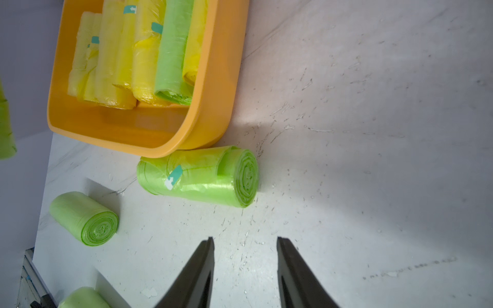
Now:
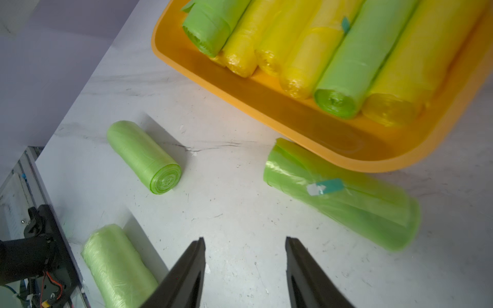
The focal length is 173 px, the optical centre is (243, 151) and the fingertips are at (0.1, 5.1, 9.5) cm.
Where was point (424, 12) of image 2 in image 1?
out of view
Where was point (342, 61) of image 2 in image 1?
[160, 60]
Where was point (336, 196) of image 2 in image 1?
[182, 181]
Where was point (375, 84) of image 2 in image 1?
[183, 66]
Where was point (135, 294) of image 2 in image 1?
out of view
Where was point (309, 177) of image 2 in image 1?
[163, 175]
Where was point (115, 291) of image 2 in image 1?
out of view
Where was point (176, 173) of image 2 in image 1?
[109, 219]
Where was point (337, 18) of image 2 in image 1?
[147, 27]
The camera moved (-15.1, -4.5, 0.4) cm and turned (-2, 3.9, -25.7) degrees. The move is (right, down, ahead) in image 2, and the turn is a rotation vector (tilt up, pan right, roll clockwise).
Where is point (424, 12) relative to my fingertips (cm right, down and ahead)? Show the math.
Same point in image 1: out of view, so can't triangulate
Depth ≈ 15.7 cm
Right of the camera ≈ 16.6 cm
Down from the camera ≈ -11.7 cm
Offset = (right, down, depth) - fingertips = (16.6, -11.7, 15.7) - (0.1, 5.1, 9.5) = (16.5, -16.8, 6.2) cm
Is that point where the fingertips would close? no
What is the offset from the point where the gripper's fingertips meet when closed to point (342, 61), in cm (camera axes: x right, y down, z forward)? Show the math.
Same point in image 1: (160, 60)
Lens distortion: small
Without the rotation = (160, 60) rotated by (2, -3.9, 25.7) degrees = (196, 18)
Shift in x = 196 - 342 = -146 px
Pixels from centre = 196 - 243 = -47 px
Depth = (focal length × move right - pixels from centre × move ahead) / shift = (173 × (-15.1) - (-47) × 0.4) / (-146) = (-2612.3 - (-18.8)) / (-146) = -2593.5 / (-146) = 17.8 cm
Right of the camera ≈ 10.2 cm
Down from the camera ≈ -8.5 cm
Offset = (right, down, depth) - fingertips = (10.2, -8.5, 17.8) - (0.1, 5.1, 9.5) = (10.1, -13.6, 8.3) cm
Is that point where the fingertips would close? no
